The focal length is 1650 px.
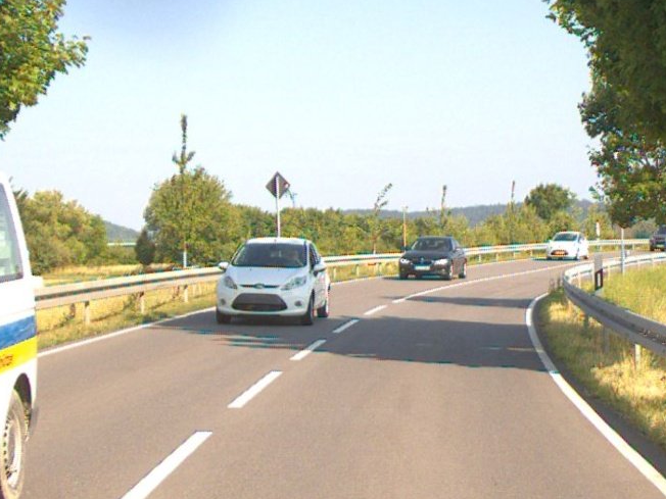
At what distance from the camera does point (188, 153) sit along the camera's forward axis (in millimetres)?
47411

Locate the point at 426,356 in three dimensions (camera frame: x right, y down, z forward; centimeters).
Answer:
(124, 135, 2179)

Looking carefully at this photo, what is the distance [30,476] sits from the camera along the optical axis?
10353 mm

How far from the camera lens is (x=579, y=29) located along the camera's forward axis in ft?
66.4

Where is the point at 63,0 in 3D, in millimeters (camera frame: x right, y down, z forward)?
(-4010, -3539, 24874)

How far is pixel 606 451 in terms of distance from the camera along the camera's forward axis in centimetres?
1211

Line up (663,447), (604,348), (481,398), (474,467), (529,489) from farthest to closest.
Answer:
(604,348) → (481,398) → (663,447) → (474,467) → (529,489)

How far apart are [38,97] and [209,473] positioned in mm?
13330

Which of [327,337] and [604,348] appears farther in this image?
[327,337]

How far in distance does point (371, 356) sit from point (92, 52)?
6.10 metres

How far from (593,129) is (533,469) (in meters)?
26.5

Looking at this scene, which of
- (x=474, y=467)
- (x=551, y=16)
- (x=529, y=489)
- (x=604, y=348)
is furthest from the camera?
(x=604, y=348)

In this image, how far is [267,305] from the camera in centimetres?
2960

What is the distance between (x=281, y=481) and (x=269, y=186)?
130 ft

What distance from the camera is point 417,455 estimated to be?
39.0 ft

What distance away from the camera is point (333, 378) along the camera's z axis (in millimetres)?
18388

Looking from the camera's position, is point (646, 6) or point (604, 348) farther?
point (604, 348)

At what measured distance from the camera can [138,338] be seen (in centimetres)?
2461

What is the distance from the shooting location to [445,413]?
14.8 metres

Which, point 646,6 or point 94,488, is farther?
point 646,6

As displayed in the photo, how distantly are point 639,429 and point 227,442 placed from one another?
356cm

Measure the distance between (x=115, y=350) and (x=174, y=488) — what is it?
483 inches

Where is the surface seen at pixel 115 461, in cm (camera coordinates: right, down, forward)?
(-150, 140, 1154)
